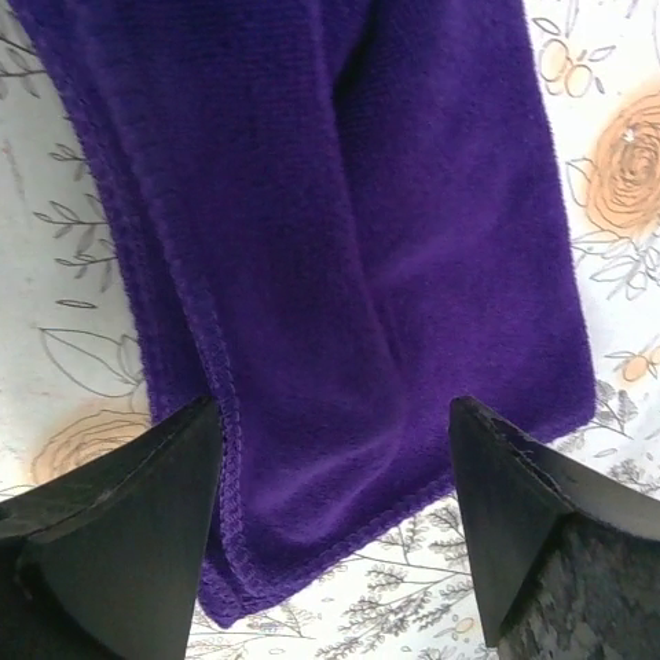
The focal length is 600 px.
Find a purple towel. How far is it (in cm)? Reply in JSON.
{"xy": [314, 134], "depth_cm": 12.1}
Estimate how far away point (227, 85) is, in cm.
11.2
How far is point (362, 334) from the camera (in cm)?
14.3
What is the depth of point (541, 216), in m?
0.159
